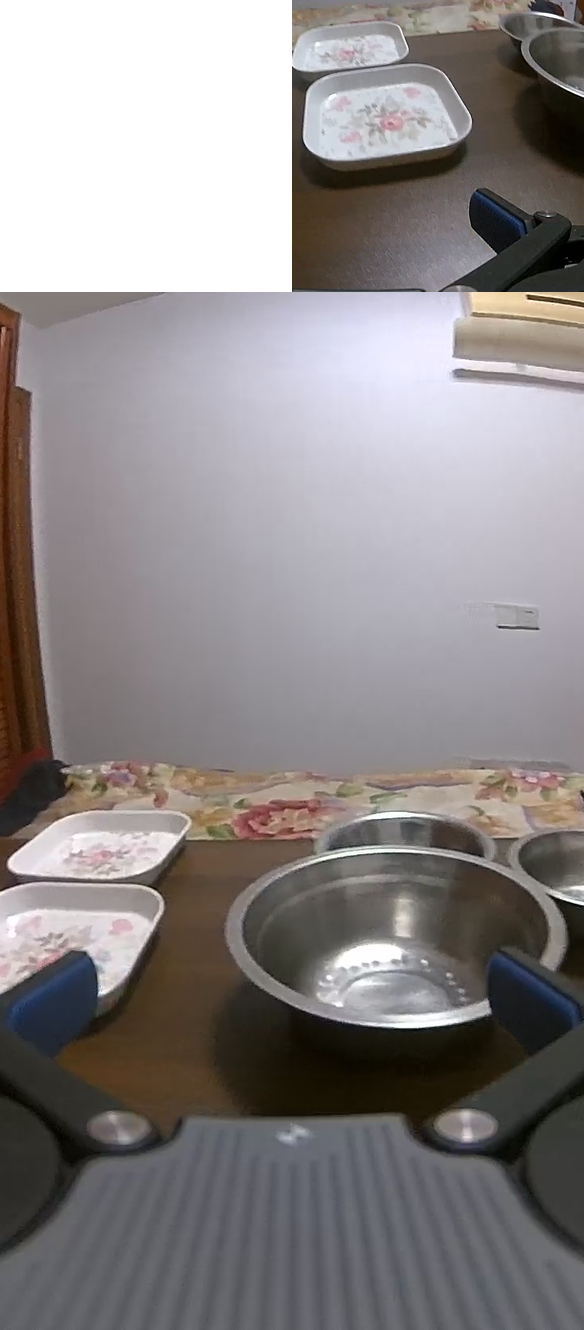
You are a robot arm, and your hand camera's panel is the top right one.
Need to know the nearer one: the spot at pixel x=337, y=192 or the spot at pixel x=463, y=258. the spot at pixel x=463, y=258
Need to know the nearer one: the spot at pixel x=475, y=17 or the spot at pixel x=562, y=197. the spot at pixel x=562, y=197
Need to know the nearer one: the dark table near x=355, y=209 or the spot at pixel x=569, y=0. the dark table near x=355, y=209
